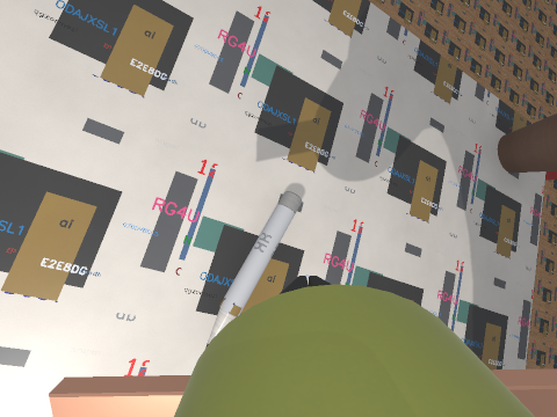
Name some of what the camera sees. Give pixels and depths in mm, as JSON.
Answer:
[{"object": "marker", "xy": [257, 262], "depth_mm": 227}]

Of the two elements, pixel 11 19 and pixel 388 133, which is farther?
pixel 388 133

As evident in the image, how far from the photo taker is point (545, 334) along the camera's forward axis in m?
1.987

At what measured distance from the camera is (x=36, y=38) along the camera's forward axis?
19.7cm

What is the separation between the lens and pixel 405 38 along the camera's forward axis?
0.334m

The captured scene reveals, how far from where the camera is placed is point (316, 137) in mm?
277

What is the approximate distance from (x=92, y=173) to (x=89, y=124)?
0.035m

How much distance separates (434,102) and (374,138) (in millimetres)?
110

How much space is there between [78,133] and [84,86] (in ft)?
0.115

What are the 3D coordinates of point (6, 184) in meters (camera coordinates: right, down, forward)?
(-0.174, -0.015, 0.185)

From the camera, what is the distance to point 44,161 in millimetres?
194

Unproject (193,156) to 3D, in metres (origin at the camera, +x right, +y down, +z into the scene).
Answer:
(-0.068, -0.042, 0.231)

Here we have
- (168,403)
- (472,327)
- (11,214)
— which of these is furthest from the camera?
(472,327)

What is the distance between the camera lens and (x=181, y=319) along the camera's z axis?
0.219m

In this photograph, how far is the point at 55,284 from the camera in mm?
191

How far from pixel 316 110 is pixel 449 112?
19.3 cm

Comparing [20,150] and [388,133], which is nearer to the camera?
[20,150]

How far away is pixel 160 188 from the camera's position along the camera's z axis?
22.0 cm
